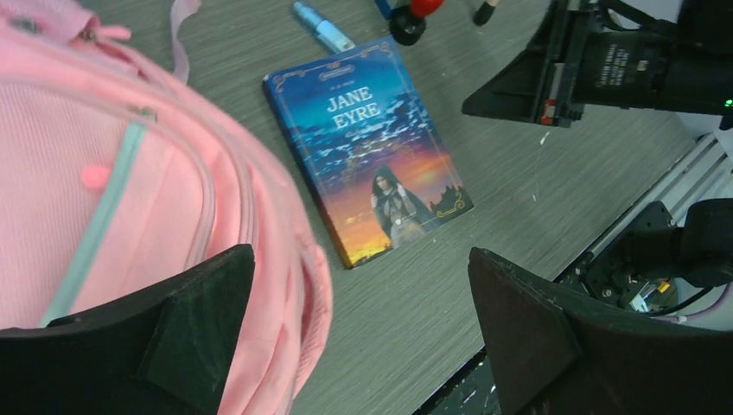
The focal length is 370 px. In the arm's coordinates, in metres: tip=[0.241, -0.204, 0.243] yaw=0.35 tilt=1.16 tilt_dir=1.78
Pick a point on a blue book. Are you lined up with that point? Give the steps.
Blue book: pixel (372, 157)
Going straight down, the gripper lands at: (288, 286)
Error right in the image ≈ 0.075 m
Error up in the image ≈ 0.129 m
Image right, in the arm's axes = (cos(yaw), sin(yaw)) = (cos(0.35), sin(0.35)) = (0.939, 0.343)
Image up, in the arm's axes = (-sin(yaw), cos(yaw)) = (-0.343, 0.939)
Move = error right * image right + error up * image up = 0.075 * (0.939, 0.343) + 0.129 * (-0.343, 0.939) = (0.026, 0.147) m
Goal = tip + move = (0.241, -0.204) + (0.026, 0.147) = (0.267, -0.057) m
Length of the move = sqrt(0.026^2 + 0.147^2) = 0.149 m
Lined up (within 0.02 m)? 0.149 >= 0.02, so no
